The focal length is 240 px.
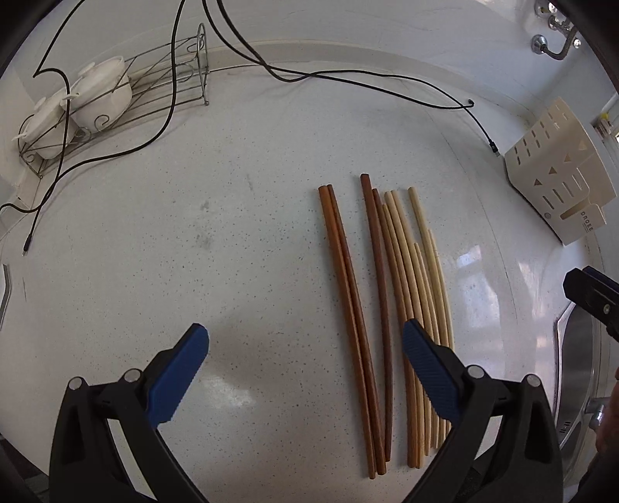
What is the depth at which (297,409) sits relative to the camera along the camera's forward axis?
147 mm

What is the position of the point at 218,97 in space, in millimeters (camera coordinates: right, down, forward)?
(-109, -201, 230)

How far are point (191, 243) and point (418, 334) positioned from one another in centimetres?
16.9

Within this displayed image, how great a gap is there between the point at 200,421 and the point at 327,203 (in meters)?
0.202

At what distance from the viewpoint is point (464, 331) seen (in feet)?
0.581

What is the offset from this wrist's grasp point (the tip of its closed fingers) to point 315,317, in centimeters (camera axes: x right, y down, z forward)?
(0.7, 0.7, 3.8)

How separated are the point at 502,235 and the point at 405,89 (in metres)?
0.259

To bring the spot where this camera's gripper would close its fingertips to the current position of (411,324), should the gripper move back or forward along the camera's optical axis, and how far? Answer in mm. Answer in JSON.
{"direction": "back", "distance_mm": 27}

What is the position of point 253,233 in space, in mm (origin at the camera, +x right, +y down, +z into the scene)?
(-42, -21, 183)

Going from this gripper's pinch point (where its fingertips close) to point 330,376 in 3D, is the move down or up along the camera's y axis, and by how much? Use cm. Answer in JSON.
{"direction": "down", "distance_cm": 5.0}

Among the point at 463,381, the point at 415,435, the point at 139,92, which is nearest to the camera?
the point at 463,381

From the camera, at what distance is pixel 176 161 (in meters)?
0.196

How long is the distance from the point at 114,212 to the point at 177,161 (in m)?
0.082

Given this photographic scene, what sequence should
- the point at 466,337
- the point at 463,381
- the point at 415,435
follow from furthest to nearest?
the point at 466,337 > the point at 415,435 > the point at 463,381

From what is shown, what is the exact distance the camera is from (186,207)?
7.19 inches

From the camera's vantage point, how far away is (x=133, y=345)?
0.472ft

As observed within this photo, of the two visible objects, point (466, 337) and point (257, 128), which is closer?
point (466, 337)

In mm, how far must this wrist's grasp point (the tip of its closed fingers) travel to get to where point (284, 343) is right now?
42

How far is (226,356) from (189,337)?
0.071 meters

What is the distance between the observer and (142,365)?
14.0 cm

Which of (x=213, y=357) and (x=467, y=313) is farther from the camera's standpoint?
(x=467, y=313)

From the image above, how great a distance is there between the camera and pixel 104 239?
164 millimetres

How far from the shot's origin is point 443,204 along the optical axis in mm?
215

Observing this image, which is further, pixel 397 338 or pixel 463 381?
pixel 397 338

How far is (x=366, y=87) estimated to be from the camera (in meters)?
0.264

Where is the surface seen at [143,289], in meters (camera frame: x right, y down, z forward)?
(-0.131, 0.024, 0.158)

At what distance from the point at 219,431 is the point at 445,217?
279mm
